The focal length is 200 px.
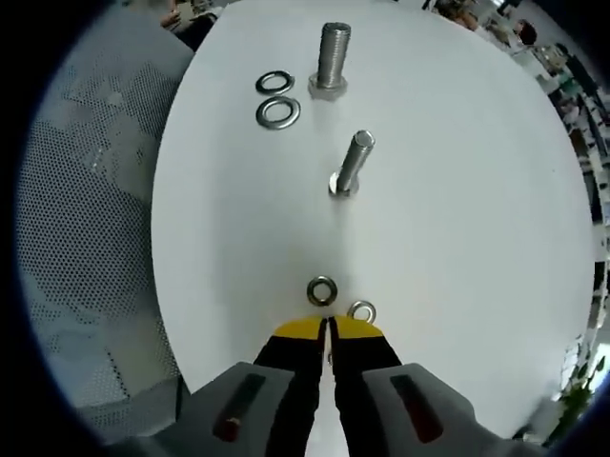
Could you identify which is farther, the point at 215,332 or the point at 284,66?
the point at 284,66

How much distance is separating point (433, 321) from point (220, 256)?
0.546 feet

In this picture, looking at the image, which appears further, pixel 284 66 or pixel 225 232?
pixel 284 66

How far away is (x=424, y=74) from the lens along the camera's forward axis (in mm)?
165

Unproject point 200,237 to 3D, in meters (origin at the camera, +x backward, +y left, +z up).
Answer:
(-0.128, 0.085, -0.006)

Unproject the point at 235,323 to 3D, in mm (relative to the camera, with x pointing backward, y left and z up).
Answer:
(-121, 58, -66)

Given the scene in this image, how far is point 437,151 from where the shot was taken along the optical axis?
14.8 centimetres

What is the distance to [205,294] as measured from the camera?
4.83 inches

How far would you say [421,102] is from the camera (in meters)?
0.156

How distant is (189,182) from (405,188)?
168mm

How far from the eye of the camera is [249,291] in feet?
0.411

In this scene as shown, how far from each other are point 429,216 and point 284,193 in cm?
11.0

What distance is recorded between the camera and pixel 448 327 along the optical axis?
0.418ft

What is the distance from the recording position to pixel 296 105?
14.4 cm

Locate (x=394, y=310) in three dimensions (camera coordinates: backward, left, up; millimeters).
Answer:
(-128, -54, -58)

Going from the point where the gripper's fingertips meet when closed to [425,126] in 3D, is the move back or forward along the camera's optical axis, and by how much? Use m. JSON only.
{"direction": "forward", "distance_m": 0.024}

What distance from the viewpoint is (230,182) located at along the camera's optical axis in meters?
0.134

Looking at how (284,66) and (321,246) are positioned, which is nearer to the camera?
(321,246)

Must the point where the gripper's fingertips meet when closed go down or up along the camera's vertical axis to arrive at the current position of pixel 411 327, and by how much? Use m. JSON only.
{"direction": "down", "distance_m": 0.019}

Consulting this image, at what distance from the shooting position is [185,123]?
0.460ft

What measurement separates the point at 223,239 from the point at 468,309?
0.207 m

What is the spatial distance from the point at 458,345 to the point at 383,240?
12.6 centimetres

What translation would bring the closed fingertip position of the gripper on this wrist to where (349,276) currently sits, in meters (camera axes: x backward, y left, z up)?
(-0.002, -0.009, 0.024)

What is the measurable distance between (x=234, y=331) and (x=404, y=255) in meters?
0.132

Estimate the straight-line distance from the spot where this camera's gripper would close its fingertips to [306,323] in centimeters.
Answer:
3.4
